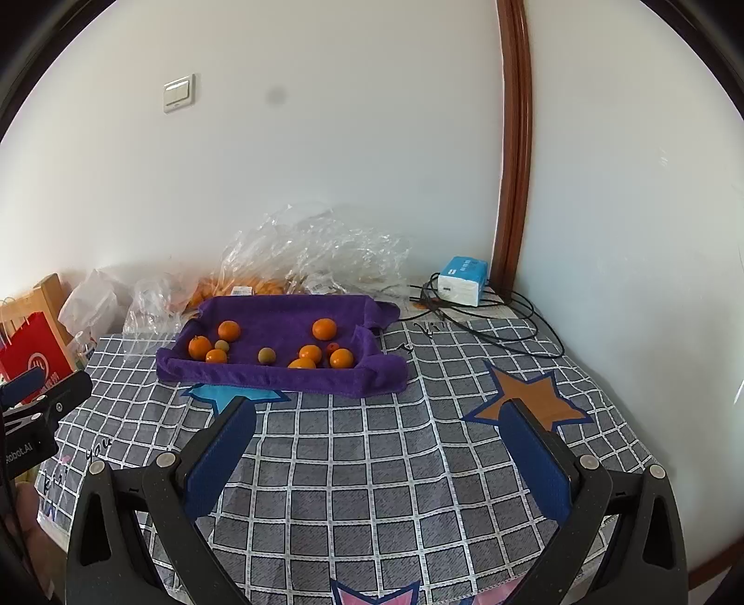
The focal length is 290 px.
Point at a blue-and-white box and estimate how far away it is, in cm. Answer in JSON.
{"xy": [461, 282], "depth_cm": 56.6}
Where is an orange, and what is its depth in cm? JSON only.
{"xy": [324, 328], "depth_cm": 46.3}
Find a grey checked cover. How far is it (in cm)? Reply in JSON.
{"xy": [381, 494], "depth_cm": 25.3}
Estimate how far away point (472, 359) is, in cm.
43.2
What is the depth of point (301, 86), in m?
0.456
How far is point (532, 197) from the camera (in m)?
0.567
